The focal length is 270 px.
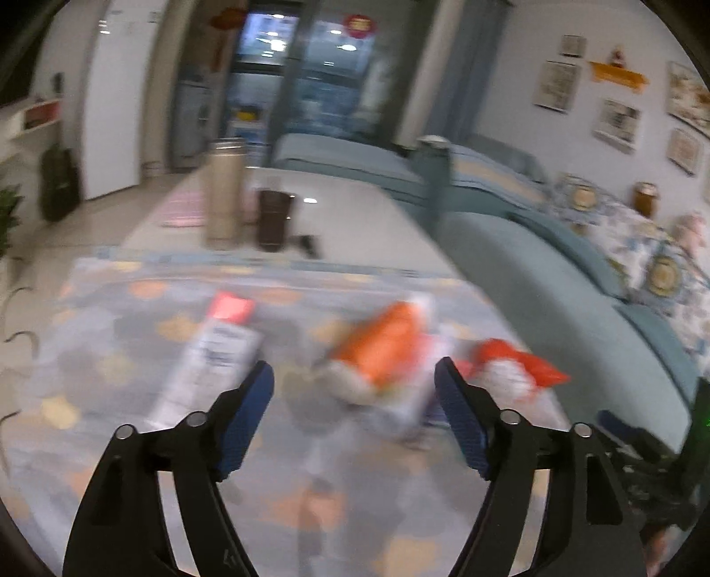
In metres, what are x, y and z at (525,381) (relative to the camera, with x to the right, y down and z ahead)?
(0.194, 0.100, 0.257)

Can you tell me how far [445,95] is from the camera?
69.40 inches

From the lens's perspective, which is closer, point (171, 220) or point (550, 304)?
point (171, 220)

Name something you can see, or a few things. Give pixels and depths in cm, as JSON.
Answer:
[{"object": "carton", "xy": [208, 359], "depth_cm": 21.0}]

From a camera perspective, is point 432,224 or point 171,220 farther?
point 432,224

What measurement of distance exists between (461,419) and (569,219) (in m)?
1.400

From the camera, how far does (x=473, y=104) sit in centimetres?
182.1

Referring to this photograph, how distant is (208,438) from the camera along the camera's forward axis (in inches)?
2.50

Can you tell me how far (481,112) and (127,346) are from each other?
276.2cm

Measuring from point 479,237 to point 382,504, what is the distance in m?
0.924

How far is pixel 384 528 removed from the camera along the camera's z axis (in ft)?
0.531

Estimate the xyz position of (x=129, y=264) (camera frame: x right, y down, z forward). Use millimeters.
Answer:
(-346, -46, 310)

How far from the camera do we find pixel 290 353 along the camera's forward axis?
29.0 centimetres

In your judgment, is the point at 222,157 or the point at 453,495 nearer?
the point at 453,495

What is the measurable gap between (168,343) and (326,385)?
179 millimetres

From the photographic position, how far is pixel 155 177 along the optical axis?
1.630 metres

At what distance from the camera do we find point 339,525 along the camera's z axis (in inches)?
6.22

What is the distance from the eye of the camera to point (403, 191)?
3.917ft
